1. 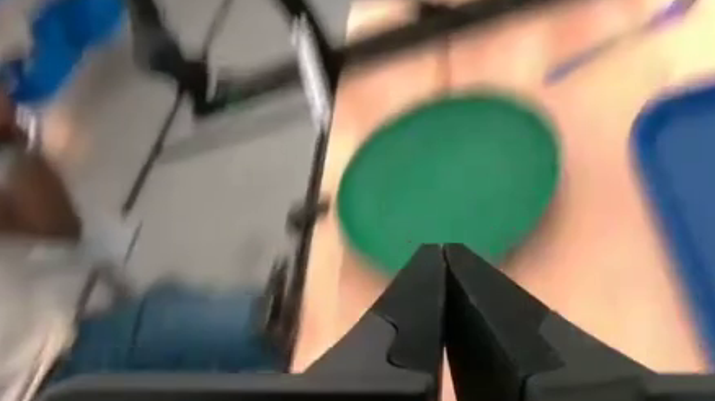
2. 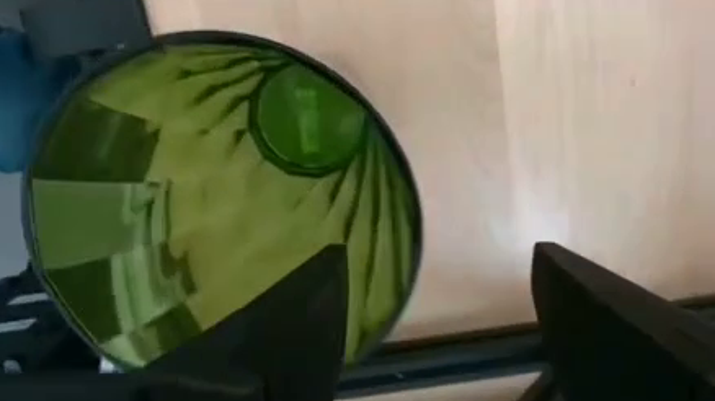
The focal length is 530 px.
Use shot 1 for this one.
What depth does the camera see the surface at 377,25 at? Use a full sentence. Relative to the camera, the surface at 377,25 sits at a depth of 82.9 cm.
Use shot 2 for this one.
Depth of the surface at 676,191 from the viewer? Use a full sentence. Seen from the camera, the surface at 676,191 lies at a depth of 27.7 cm.
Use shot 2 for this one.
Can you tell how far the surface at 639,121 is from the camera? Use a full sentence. The distance from the camera to the surface at 639,121 comes out to 26.6 cm.
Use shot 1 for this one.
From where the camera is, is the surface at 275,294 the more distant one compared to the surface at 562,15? no
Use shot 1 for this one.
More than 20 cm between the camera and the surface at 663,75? yes
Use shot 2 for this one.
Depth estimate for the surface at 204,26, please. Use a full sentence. Along the camera's viewing axis, the surface at 204,26 is 26.2 cm out.
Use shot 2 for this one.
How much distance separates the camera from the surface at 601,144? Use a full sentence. The estimated depth of the surface at 601,144 from the camera is 27.0 cm.
